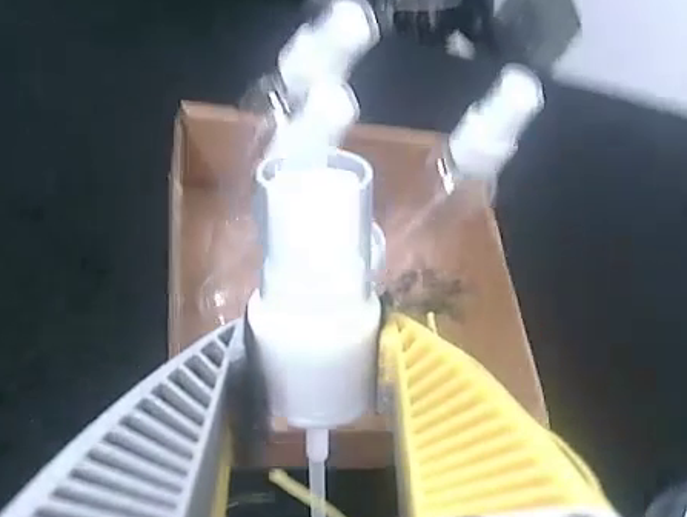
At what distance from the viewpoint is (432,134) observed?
447 millimetres

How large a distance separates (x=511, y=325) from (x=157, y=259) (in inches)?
6.71

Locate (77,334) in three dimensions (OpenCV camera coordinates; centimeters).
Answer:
(-11.5, 3.3, 30.5)

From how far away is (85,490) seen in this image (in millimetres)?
86

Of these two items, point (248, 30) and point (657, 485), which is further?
point (248, 30)

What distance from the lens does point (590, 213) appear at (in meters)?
0.459

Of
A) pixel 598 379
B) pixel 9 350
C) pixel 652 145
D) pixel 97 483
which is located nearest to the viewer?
pixel 97 483

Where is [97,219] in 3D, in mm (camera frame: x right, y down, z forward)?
(-119, -19, 336)

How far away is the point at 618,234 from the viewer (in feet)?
1.506

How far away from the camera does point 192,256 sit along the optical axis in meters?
0.342

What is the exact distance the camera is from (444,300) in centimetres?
37.6

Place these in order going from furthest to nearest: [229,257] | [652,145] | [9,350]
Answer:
[652,145]
[229,257]
[9,350]

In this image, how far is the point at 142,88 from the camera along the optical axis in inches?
15.16

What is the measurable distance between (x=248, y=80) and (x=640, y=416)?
0.294 m

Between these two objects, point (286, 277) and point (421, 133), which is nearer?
point (286, 277)

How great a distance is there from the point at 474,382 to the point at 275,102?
0.195m

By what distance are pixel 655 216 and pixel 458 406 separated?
1.406 ft

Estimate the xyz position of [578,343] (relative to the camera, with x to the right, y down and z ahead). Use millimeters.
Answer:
(133, 48, 399)

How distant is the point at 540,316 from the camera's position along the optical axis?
40.0cm

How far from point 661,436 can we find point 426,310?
147 millimetres

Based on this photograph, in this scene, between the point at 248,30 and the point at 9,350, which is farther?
the point at 248,30

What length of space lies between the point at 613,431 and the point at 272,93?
0.252 m

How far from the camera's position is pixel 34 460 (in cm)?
27.5
